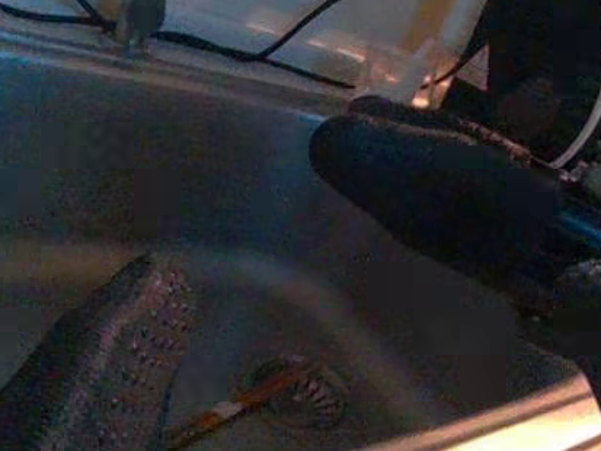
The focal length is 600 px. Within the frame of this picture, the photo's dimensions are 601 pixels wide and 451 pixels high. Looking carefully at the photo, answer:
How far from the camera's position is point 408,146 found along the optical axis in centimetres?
14.3

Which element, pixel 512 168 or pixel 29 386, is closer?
pixel 29 386

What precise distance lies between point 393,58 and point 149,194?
265mm

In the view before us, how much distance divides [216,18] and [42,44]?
0.186 m

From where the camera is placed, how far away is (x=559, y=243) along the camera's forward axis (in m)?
0.154

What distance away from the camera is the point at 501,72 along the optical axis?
0.553 meters

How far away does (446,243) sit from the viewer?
0.146 metres

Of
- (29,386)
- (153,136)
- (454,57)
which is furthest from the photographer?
(454,57)

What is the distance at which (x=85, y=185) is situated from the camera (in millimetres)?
468

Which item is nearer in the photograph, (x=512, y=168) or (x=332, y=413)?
(x=512, y=168)

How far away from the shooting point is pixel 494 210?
0.455 feet

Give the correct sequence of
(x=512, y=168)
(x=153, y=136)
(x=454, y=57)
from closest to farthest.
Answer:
(x=512, y=168) < (x=153, y=136) < (x=454, y=57)

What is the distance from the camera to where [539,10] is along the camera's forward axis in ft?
1.722

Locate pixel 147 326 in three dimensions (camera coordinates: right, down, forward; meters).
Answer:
(-0.022, 0.015, 0.085)

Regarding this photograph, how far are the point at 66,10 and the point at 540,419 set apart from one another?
45.1cm

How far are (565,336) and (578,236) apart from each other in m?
0.066

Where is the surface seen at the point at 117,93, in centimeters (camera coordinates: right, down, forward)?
(-13.7, -9.9, 44.9)

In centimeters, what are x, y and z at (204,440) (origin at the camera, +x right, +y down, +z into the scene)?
(-6.8, 15.4, 42.1)

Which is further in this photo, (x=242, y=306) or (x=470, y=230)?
(x=242, y=306)

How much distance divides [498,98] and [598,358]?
50.9 cm

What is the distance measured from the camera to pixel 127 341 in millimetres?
80

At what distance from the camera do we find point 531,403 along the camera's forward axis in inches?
9.30

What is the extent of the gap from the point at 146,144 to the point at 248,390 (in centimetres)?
21.4
